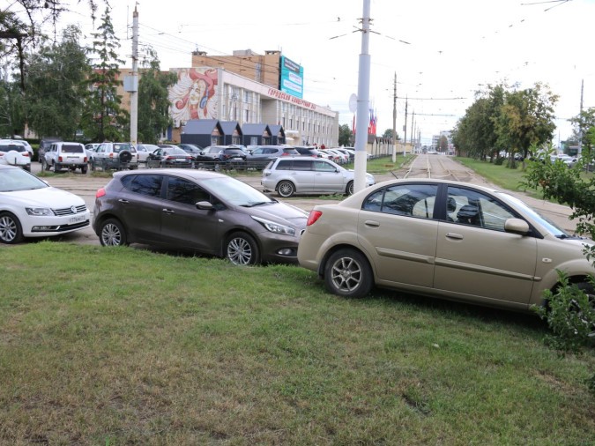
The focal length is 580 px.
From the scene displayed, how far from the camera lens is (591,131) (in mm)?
3857

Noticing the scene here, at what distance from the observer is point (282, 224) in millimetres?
9138

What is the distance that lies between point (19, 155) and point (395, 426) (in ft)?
110

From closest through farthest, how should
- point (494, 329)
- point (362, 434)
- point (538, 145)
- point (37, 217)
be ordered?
point (362, 434), point (538, 145), point (494, 329), point (37, 217)

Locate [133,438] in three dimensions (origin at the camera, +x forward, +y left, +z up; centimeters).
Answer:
(340, 96, -127)

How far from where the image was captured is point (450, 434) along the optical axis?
350 centimetres

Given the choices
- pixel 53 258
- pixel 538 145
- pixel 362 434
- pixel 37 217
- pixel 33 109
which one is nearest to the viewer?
pixel 362 434

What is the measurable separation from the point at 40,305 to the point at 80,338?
46.7 inches

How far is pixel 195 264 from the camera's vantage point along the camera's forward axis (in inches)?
330

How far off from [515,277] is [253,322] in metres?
2.75

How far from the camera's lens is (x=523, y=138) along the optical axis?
55871 millimetres

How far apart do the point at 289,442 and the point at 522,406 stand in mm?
1644

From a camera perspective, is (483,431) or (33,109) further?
(33,109)

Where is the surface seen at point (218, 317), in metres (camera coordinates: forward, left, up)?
(5.60, 0.77, -0.92)

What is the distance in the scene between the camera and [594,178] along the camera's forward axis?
384 centimetres

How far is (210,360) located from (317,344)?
3.17ft

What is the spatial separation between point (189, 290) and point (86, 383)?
2.64 meters

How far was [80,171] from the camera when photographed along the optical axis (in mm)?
35846

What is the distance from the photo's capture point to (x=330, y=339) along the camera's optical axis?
5090mm

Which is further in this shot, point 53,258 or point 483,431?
point 53,258

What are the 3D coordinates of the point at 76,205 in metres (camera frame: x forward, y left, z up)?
(11.72, 4.47, 0.35)

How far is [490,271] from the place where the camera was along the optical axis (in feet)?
19.8

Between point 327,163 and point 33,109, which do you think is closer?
point 327,163
